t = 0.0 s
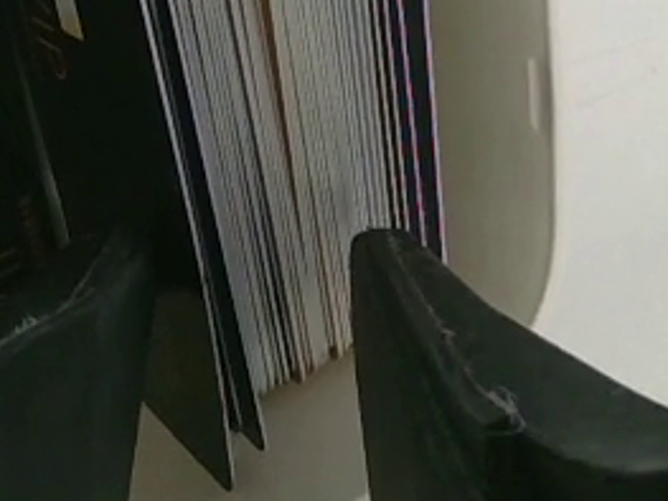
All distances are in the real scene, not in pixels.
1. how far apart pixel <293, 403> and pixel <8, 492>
100 mm.
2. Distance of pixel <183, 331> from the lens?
150 mm.
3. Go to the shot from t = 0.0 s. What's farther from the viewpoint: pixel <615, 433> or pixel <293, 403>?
Pixel <293, 403>.
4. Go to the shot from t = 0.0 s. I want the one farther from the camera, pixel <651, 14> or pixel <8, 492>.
Pixel <651, 14>.
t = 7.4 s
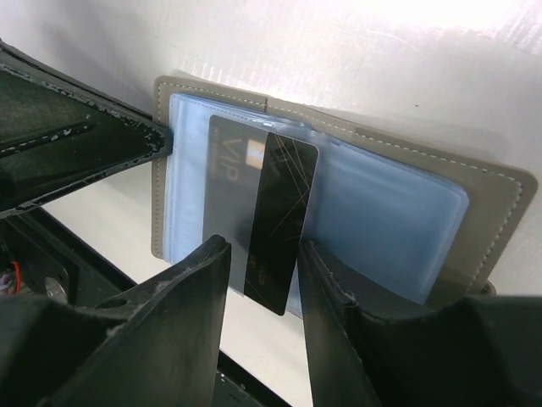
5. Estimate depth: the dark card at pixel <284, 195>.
143 mm.
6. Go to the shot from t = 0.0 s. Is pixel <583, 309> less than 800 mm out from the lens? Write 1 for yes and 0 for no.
1
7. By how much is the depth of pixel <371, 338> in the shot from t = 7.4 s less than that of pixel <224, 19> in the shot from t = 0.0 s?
74 mm.
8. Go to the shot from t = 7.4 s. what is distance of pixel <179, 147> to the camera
164 mm.
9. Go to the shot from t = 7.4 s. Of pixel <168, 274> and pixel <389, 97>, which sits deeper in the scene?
Pixel <389, 97>.
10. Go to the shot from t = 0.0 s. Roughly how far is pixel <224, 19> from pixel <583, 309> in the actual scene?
227 mm.
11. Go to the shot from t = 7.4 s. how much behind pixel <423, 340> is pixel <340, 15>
77 mm.
